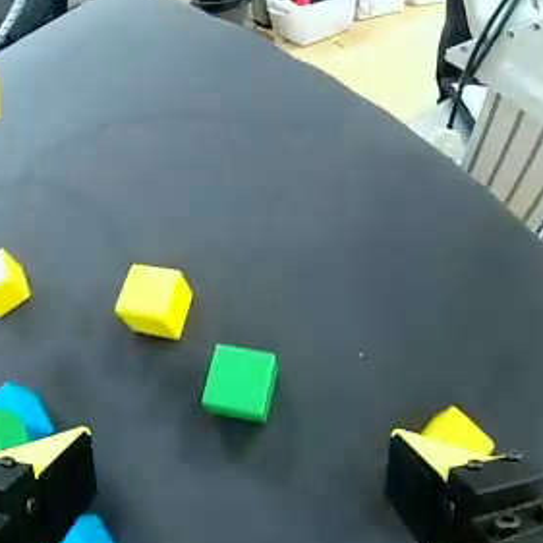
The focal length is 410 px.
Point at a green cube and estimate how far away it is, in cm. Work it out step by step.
Position in the image: (240, 385)
Edge pixels: (234, 416), (246, 347)
Span in pixels = sqrt((246 - 234)**2 + (416 - 347)**2) = 70 px
Real span ~ 3.4 cm
Depth = focal length * real span / span in pixels = 410 * 3.4 / 70 = 19.9 cm
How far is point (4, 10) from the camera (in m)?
0.881
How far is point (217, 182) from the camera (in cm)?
28.7
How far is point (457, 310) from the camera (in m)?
0.218
